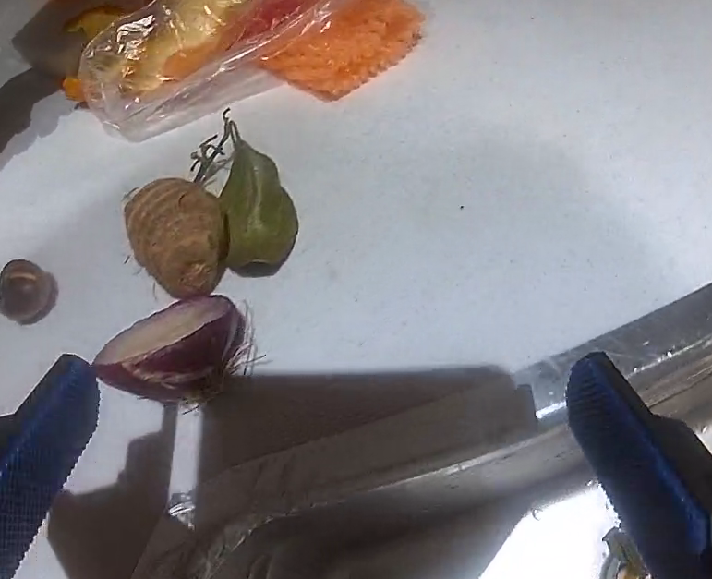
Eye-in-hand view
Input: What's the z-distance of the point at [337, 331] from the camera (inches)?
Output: About 7.3 in.
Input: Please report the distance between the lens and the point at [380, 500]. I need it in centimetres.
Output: 15.7 cm, roughly.
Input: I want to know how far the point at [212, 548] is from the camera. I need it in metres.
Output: It's 0.154 m away.
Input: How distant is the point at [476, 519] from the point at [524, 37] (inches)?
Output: It comes to 8.3 in.
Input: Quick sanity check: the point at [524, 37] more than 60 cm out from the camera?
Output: Nope
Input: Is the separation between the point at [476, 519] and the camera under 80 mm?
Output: Nope
